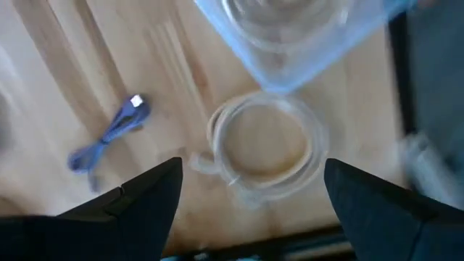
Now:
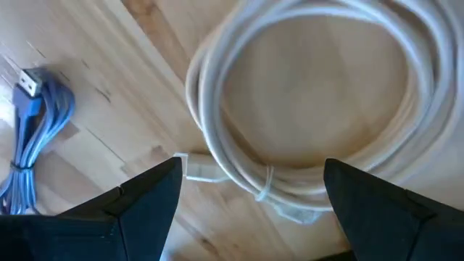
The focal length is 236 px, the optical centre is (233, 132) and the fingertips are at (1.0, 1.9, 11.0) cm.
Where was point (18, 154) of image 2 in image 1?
[106, 134]
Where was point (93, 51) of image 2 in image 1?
[171, 93]
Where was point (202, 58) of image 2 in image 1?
[222, 109]
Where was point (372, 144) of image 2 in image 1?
[291, 168]
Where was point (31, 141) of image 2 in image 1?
[118, 128]
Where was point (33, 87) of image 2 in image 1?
[138, 102]
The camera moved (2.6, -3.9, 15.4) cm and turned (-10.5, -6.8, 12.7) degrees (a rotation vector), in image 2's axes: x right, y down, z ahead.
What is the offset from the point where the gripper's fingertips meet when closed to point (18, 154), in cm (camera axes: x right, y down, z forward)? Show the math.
In image 1: (106, 134)
Lens distortion: small
Without the rotation = (106, 134) rotated by (10.5, 6.8, -12.7) degrees = (138, 115)
Parallax in x = 138 - 18 = 120 px
Pixels from centre = 138 - 233 = -95 px
Depth = (focal length * move right - pixels from centre * move ahead) / parallax = (236 * 2.6 - (-95) * 15.4) / 120 = (613.6 - (-1463)) / 120 = 2076.6 / 120 = 17.3 cm
Right of the camera ≈ -16.0 cm
Down from the camera ≈ 1.6 cm
From the fingertips = (right, down, depth) - fingertips = (-16.0, 1.6, 17.3) - (1.0, 1.9, 11.0) = (-17.0, -0.3, 6.3) cm
Would closing now pinch that exact spot? no
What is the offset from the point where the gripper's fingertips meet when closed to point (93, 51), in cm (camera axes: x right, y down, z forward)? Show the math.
In image 1: (171, 93)
Lens distortion: small
Without the rotation = (171, 93) rotated by (10.5, 6.8, -12.7) degrees = (186, 61)
Parallax in x = 186 - 93 = 93 px
Pixels from centre = 186 - 233 = -47 px
Depth = (focal length * move right - pixels from centre * move ahead) / parallax = (236 * 2.6 - (-47) * 15.4) / 93 = (613.6 - (-723.8)) / 93 = 1337.4 / 93 = 14.4 cm
Right of the camera ≈ -8.7 cm
Down from the camera ≈ -5.0 cm
From the fingertips = (right, down, depth) - fingertips = (-8.7, -5.0, 14.4) - (1.0, 1.9, 11.0) = (-9.7, -6.9, 3.4) cm
Would closing now pinch that exact spot? no
